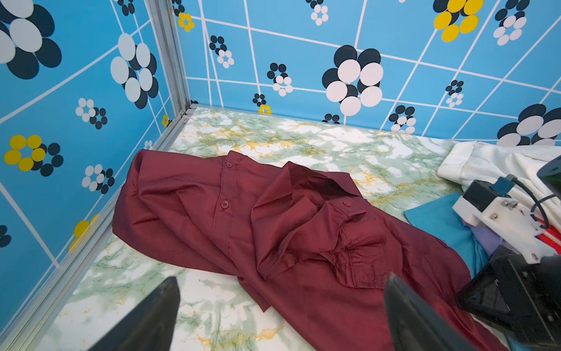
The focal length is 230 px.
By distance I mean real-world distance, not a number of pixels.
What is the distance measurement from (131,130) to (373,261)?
0.529m

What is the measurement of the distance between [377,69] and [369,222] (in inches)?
14.77

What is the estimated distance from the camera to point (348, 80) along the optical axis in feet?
1.881

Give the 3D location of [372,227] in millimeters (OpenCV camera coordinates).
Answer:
(145, 75, 365)

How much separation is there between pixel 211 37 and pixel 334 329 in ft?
1.960

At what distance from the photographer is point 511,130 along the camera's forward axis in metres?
0.617

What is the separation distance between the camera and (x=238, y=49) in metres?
0.546

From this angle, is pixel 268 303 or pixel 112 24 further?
pixel 112 24

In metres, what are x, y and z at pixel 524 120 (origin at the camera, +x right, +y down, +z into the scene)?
(0.643, -0.136, 0.594)

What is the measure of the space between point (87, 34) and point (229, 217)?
35.8cm

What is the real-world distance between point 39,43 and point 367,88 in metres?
0.622

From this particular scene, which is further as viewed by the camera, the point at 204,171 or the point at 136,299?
the point at 204,171

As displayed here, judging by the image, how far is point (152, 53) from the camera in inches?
20.00

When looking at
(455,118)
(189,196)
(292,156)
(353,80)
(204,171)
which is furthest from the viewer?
(455,118)

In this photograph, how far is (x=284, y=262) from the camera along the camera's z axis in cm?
33.3

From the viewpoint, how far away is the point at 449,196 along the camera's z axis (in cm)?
47.6

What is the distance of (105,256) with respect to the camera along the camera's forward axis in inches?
13.60

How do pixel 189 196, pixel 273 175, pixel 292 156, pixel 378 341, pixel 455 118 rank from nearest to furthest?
pixel 378 341
pixel 189 196
pixel 273 175
pixel 292 156
pixel 455 118

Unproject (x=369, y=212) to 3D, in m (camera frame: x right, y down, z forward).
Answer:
(0.147, 0.056, 0.382)

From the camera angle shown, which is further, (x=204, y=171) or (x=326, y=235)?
(x=204, y=171)

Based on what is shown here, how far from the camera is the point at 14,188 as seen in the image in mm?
294

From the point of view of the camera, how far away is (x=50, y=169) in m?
0.334

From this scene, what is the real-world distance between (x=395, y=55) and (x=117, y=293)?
0.676m
